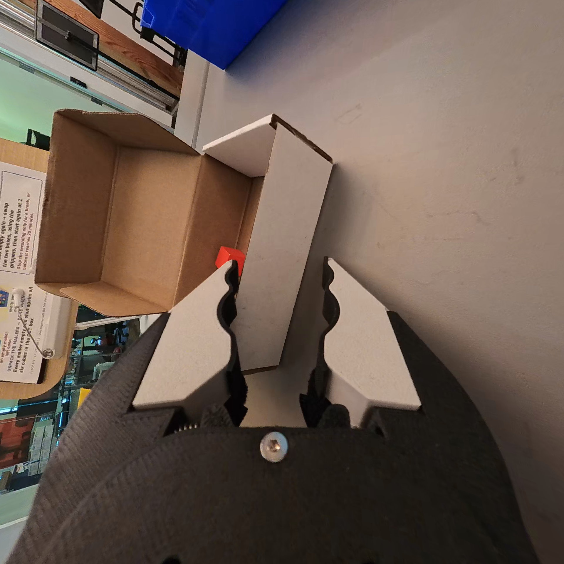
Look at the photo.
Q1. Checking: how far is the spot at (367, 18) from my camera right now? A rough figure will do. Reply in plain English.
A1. Close to 15 centimetres.

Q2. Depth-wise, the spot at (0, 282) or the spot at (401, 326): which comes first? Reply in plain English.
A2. The nearer one is the spot at (401, 326).

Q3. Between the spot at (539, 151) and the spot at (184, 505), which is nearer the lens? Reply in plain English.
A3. The spot at (184, 505) is nearer the lens.

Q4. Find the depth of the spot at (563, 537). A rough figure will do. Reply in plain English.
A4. 7 centimetres.

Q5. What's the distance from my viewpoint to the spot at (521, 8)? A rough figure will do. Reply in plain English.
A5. I'd estimate 10 centimetres.

